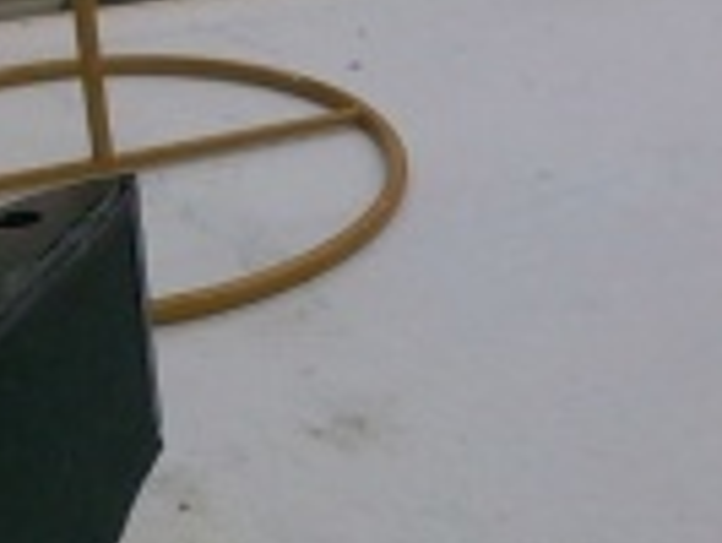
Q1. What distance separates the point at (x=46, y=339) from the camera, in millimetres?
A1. about 85 mm

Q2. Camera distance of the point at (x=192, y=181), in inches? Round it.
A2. about 12 in

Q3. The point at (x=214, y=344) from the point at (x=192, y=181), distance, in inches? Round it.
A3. about 3 in

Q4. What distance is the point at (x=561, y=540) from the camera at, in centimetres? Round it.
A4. about 20 cm

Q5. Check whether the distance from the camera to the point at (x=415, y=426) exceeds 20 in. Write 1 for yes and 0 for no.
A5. 0

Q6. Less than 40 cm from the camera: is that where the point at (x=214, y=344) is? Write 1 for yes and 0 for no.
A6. 1

